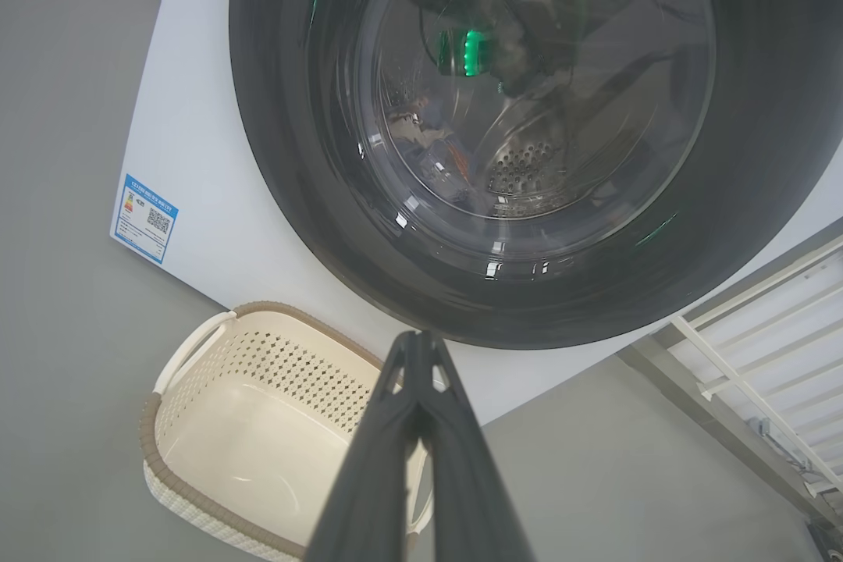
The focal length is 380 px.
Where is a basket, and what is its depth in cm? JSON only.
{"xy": [261, 395], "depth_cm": 52.3}
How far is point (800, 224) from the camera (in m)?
0.353
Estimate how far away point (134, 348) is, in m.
0.453
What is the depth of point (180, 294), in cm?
53.0
